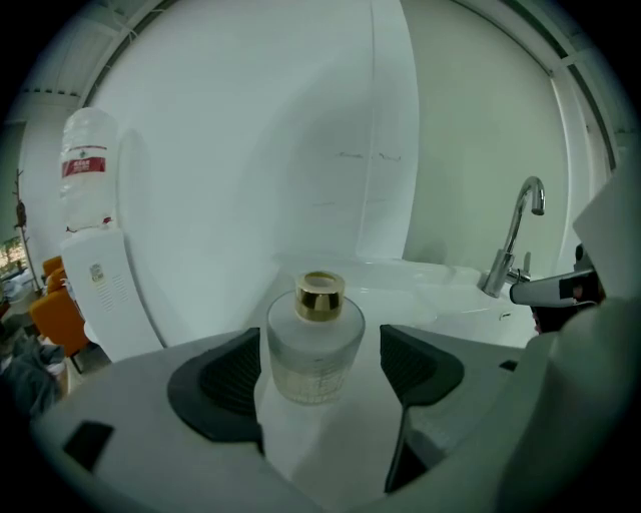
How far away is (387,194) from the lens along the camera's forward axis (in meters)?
0.259

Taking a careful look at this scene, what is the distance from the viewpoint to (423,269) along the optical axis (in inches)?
11.00

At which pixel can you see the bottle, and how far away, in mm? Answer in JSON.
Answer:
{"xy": [315, 335], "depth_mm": 78}

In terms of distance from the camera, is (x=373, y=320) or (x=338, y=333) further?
(x=373, y=320)

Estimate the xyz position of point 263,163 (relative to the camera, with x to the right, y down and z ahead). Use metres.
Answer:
(-0.116, -0.185, 0.265)

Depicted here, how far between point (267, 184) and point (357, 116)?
21.8 cm

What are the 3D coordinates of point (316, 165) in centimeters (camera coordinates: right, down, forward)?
(-0.9, -16.8, 25.8)

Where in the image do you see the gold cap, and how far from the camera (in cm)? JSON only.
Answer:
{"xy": [321, 295], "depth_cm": 8.1}

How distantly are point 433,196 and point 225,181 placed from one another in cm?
55.1

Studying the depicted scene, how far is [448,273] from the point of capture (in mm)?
277

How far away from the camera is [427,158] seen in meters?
0.346

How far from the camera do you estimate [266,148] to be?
0.255 metres

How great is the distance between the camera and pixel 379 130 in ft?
0.739

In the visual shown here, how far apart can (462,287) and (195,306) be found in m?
0.746

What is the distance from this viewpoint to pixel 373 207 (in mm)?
268

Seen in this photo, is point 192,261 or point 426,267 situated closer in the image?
point 426,267

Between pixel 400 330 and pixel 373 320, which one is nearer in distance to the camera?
pixel 400 330

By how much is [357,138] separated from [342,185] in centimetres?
9.6

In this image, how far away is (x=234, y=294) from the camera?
36.0 cm
